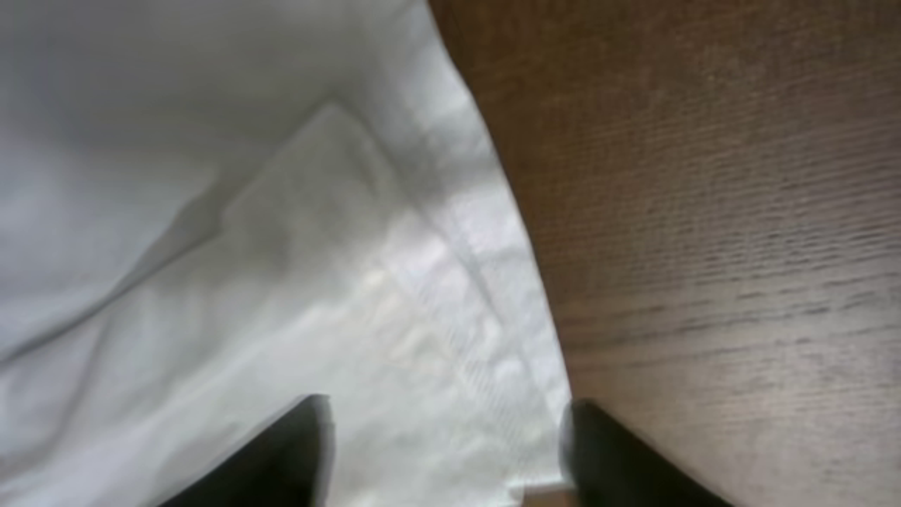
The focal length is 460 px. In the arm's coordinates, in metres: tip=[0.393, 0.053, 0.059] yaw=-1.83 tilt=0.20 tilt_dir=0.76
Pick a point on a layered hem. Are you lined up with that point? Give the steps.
Layered hem: pixel (424, 283)
Where the gripper would land: (479, 290)
Error right in the picture ≈ -0.020 m
Error up in the picture ≈ 0.001 m
Picture right, in the arm's axes = (cos(yaw), sin(yaw)) = (cos(-1.83), sin(-1.83)) = (-0.256, -0.967)
Picture up, in the arm's axes = (-sin(yaw), cos(yaw)) = (0.967, -0.256)
Move = error right · picture right + error up · picture up = -0.020 · (-0.256, -0.967) + 0.001 · (0.967, -0.256) = (0.006, 0.019) m
New position = tip + move = (0.393, 0.053) + (0.006, 0.019) = (0.399, 0.072) m
Length of the move = √(0.006² + 0.019²) = 0.01992 m
Lined up (within 0.02 m)? 0.01992 < 0.02, so yes
